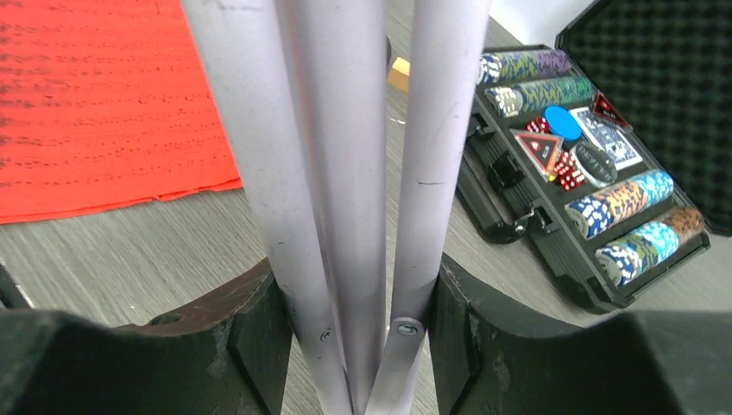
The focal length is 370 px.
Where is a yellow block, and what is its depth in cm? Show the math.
Pixel: (397, 78)
Edge pixels: (397, 88), (400, 58)
Size in pixels = sqrt((400 - 397)^2 + (88 - 58)^2) = 30 px
True size: about 3.6 cm
Depth = focal length * true size / size in pixels = 370 * 3.6 / 30 = 44.4 cm
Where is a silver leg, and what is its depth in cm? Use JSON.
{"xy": [235, 28], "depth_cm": 6.2}
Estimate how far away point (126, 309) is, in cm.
27.2
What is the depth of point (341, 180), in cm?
8.8
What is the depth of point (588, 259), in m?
0.35
